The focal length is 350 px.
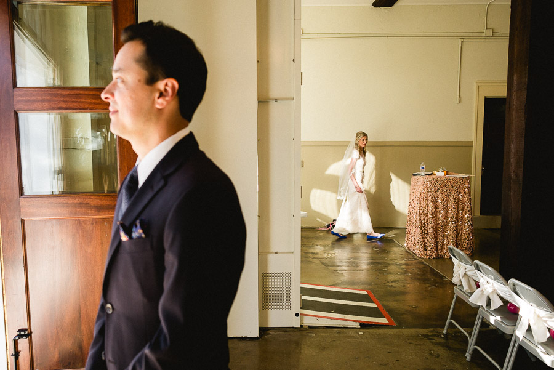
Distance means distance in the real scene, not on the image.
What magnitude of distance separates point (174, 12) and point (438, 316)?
3528 millimetres

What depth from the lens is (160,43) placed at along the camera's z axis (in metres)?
0.97

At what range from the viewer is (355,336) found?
118 inches

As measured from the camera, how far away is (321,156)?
293 inches

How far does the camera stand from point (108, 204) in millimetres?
2387

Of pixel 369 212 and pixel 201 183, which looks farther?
pixel 369 212

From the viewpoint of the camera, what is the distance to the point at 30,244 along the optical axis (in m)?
2.32

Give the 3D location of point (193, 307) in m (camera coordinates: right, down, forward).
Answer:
(-0.19, 0.28, 0.82)

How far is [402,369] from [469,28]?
7249 mm

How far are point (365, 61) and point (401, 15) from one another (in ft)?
3.79

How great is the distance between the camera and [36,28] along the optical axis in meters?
2.32

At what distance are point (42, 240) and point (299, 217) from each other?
1884mm

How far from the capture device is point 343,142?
7.40 meters

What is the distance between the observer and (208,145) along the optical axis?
2.78 m

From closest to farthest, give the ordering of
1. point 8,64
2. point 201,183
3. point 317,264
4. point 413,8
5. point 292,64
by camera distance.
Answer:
point 201,183
point 8,64
point 292,64
point 317,264
point 413,8

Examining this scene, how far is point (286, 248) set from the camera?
3.10 m

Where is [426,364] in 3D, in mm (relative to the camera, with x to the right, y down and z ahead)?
(1101, 1315, 2592)

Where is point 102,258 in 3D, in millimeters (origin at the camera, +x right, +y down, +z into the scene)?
(-1183, 497, 2393)

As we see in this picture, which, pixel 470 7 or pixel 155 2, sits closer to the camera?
pixel 155 2

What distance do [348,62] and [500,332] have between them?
5716 millimetres

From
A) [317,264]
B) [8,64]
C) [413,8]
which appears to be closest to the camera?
[8,64]

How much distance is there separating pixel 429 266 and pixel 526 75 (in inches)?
117

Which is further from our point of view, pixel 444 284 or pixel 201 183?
pixel 444 284
